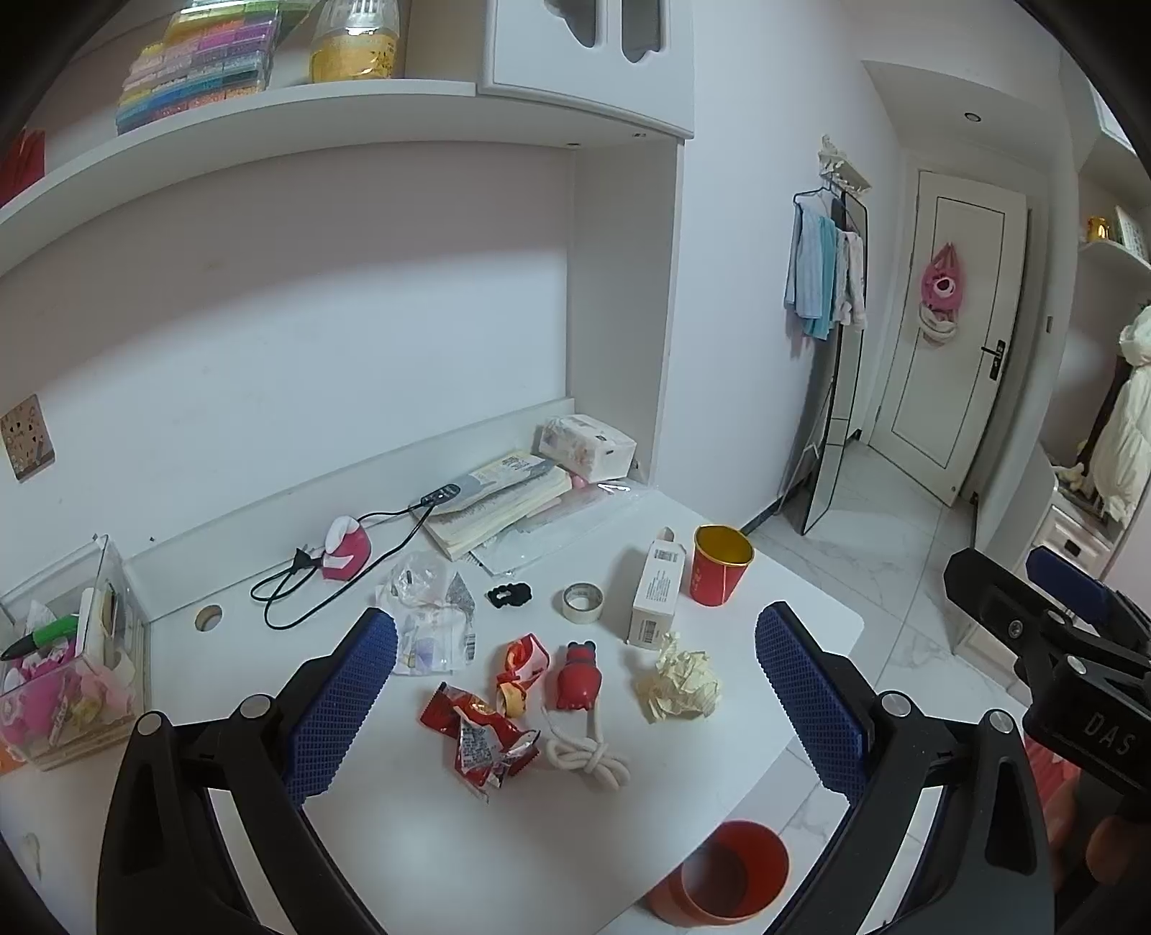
need distance the red paper cup near column 719, row 565 to the crumpled yellow paper ball near column 680, row 680
[1] 72 millimeters [2] 144 millimeters [3] 583 millimeters [4] 290 millimeters
Answer:
2
How far off is the white desk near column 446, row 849 from whoever took this picture?
[1] 402 millimeters [2] 108 millimeters [3] 168 millimeters [4] 260 millimeters
Answer:
4
What distance separates the white carton near column 654, row 594 from the white desk?
[1] 317 millimeters [2] 501 millimeters
Answer:
1
What depth would a depth sensor at the camera report for the white carton?
[1] 760 millimeters [2] 2305 millimeters [3] 1323 millimeters [4] 436 millimeters
Answer:
4
For this image, determine the depth of the crumpled yellow paper ball.
[1] 135 millimeters [2] 220 millimeters [3] 358 millimeters [4] 583 millimeters
Answer:
3
Can u tell how long the red paper cup is
[1] 47 millimeters [2] 96 millimeters
Answer:
2
